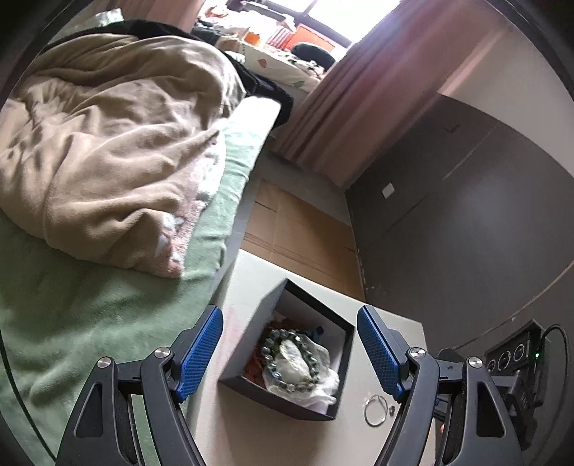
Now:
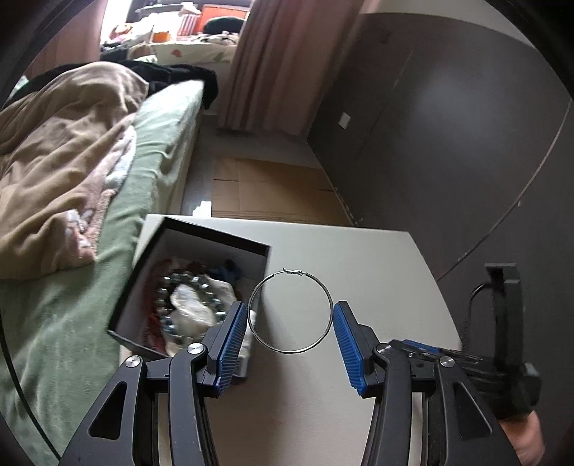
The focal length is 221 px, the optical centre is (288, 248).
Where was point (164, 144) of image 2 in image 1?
[249, 168]
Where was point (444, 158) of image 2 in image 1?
[464, 261]
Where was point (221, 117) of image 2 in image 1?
[279, 142]
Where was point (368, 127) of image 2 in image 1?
[408, 207]
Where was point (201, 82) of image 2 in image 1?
[279, 105]
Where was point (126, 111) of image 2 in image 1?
[221, 114]
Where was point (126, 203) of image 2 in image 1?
[214, 223]
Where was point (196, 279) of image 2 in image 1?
[298, 337]
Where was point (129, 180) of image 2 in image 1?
[217, 198]
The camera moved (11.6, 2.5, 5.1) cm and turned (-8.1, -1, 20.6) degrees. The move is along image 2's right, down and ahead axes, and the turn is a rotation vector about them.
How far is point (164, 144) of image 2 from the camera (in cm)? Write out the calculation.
Same point in image 1: (249, 168)
Lens distortion: too large to triangulate
Estimated depth ≈ 37.2 cm
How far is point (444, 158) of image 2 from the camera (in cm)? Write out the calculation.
Same point in image 1: (464, 261)
Lens distortion: too large to triangulate
Estimated depth ≈ 56.8 cm
